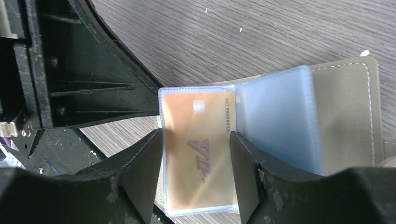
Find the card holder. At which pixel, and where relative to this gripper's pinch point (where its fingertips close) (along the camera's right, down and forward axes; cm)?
[346,107], offset (9.6, -2.0, -2.3)

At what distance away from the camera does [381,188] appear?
32mm

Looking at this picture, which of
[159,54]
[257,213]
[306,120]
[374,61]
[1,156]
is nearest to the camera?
[257,213]

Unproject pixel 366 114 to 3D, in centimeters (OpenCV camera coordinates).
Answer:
(10.3, 0.1, 12.2)

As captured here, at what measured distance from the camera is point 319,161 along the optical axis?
9.4 cm

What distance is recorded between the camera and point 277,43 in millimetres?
142

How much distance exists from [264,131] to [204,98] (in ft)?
0.165

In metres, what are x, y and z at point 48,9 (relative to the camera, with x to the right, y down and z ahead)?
(-0.072, -0.049, 0.095)

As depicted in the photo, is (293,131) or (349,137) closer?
(293,131)

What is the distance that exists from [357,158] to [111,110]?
162 mm

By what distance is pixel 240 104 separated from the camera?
14.5 cm

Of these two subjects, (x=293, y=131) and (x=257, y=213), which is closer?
(x=257, y=213)

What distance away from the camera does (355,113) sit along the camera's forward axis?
0.409ft

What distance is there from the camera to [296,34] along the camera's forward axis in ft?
0.450

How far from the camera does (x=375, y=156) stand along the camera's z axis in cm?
12.1

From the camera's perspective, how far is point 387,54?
0.118 metres

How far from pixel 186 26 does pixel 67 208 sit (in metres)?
0.159

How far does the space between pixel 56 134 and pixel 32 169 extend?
2.70 inches

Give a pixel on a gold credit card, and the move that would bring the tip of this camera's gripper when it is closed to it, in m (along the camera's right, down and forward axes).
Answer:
(198,154), offset (0.002, 0.014, 0.001)
